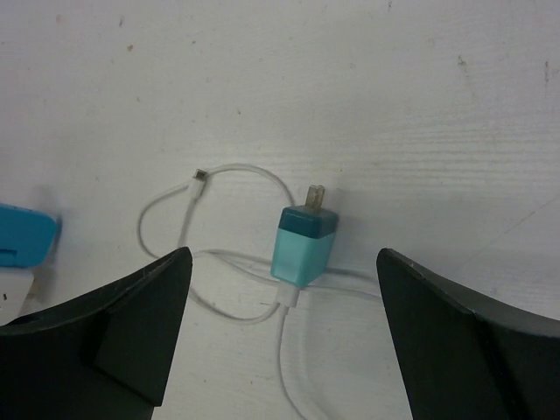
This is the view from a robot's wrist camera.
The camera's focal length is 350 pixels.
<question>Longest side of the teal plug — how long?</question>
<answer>Around 62 mm long.</answer>
